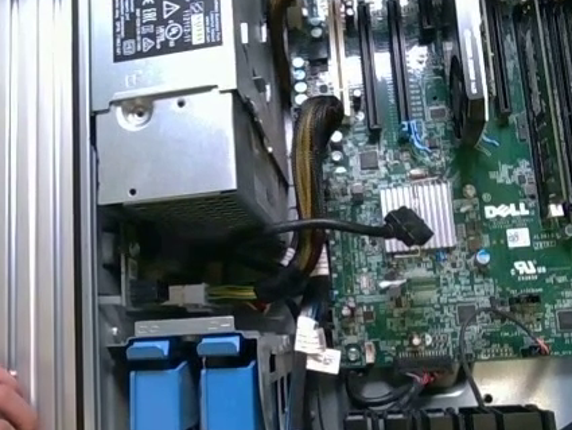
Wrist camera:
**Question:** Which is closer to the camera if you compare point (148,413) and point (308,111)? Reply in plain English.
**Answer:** Going with point (148,413).

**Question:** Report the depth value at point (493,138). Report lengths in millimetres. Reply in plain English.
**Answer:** That's 357 mm.

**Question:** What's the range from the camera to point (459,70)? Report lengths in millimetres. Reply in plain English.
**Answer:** Roughly 307 mm.

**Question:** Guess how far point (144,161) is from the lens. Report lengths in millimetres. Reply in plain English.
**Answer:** Approximately 229 mm.

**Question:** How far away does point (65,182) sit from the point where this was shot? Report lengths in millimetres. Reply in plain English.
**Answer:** That's 425 mm.

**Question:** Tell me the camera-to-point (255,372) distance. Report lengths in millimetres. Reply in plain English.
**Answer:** I'd say 215 mm.

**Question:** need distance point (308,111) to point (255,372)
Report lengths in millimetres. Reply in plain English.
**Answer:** Straight line: 145 mm.

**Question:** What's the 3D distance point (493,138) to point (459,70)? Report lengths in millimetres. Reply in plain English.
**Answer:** Estimated: 70 mm.

